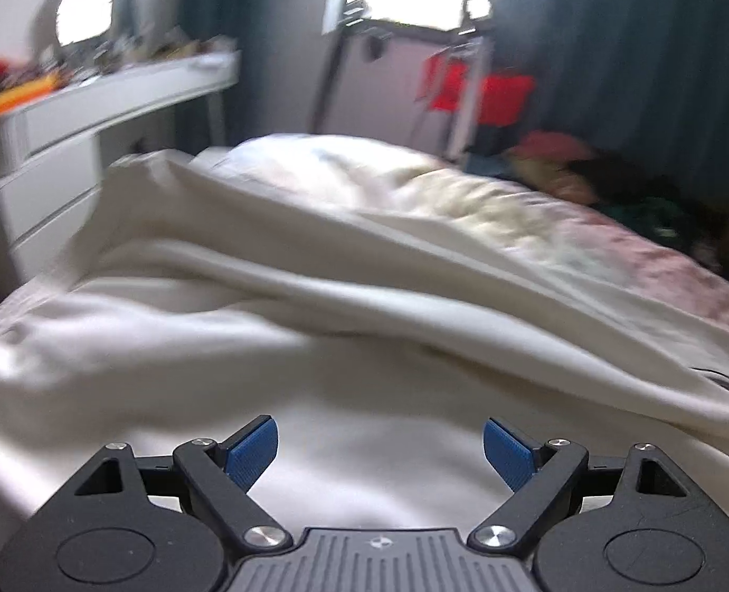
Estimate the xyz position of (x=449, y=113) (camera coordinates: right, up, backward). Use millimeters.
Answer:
(268, 598, -1169)

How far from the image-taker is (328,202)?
48.4 centimetres

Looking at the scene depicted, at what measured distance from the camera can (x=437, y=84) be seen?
1082 millimetres

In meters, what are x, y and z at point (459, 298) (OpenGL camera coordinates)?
(0.082, -0.002, -0.337)

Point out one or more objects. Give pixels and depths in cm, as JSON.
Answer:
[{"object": "white desk", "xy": [114, 102], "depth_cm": 92.9}]

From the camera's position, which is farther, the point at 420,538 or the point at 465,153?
the point at 465,153

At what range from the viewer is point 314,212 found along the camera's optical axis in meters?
0.350

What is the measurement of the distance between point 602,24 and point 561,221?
3.775 ft

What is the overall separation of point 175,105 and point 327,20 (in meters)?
0.836

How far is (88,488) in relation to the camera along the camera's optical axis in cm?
6.7

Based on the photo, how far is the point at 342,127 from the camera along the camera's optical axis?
5.437 ft

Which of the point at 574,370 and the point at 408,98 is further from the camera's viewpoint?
the point at 408,98

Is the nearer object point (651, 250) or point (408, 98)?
point (651, 250)

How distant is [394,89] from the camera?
4.968ft

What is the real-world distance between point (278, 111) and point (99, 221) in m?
1.610

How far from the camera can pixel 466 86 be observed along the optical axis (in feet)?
3.250

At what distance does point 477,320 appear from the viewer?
1.003 ft
